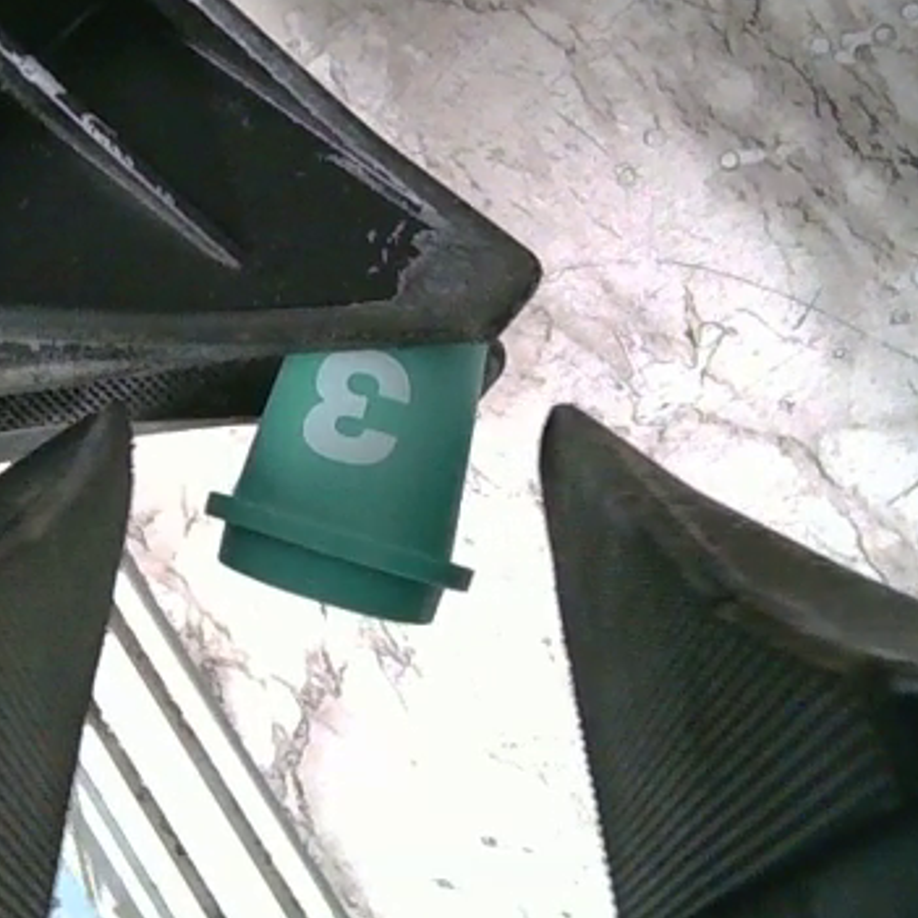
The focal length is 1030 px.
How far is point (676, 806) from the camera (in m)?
0.08
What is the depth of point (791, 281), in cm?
27.1
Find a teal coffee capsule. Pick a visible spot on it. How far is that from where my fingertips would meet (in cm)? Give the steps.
Where the fingertips would meet: pixel (311, 441), depth ≈ 14.9 cm
Teal coffee capsule: pixel (346, 482), depth ≈ 12.6 cm
Forward = object depth - fingertip depth = 12.6 - 14.9 = -2.3 cm
Right of the fingertips ≈ 0.5 cm
Down from the fingertips ≈ 0.2 cm
Distance = √(forward² + right² + down²) = √((-2.3)² + 0.5² + 0.2²) = 2.4 cm
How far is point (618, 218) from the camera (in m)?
0.28
